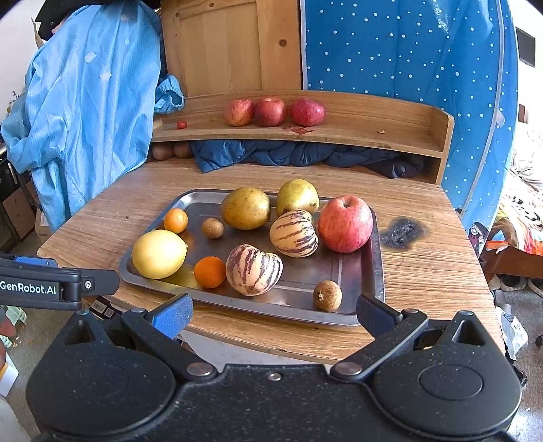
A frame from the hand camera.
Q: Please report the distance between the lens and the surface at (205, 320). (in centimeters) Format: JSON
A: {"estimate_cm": 23.1}
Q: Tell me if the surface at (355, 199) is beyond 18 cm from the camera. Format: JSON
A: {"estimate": true}
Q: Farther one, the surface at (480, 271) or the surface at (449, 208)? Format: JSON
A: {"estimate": "surface at (449, 208)"}
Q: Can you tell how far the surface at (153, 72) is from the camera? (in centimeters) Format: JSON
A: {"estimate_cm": 48.4}
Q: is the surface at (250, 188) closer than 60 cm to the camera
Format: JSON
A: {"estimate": true}
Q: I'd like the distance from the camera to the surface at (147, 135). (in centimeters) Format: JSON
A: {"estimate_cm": 51.7}
